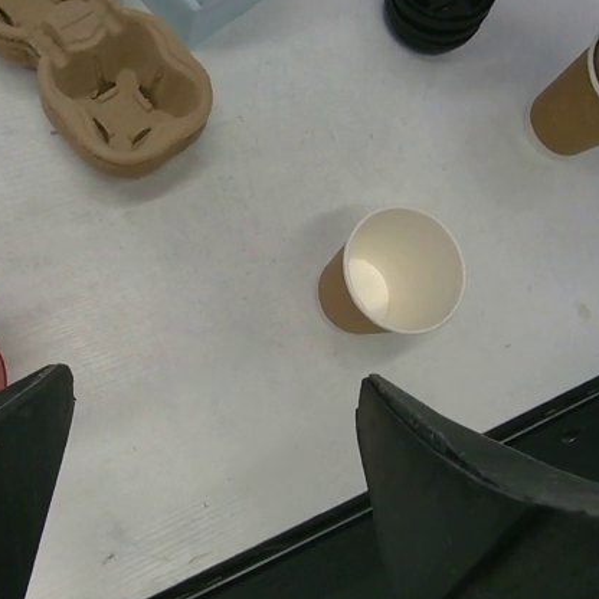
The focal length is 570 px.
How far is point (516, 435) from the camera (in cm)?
47.2
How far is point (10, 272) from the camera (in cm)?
41.0
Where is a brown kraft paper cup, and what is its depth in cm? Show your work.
Position in the image: (572, 123)
Endpoints: (554, 81), (597, 146)
Apparent size = sqrt((597 - 554)^2 + (146 - 81)^2) = 78 px
Physical size: about 6.7 cm
Depth = focal length * physical size / apparent size = 570 * 6.7 / 78 = 49.0 cm
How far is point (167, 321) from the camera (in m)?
0.427
